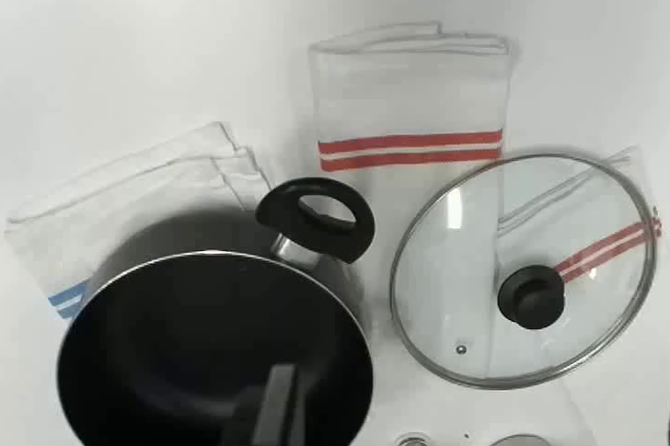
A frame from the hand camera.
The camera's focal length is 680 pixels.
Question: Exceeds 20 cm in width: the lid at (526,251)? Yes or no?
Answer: Yes

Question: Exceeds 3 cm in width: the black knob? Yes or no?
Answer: Yes

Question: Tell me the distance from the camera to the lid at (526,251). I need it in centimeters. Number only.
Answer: 61.9

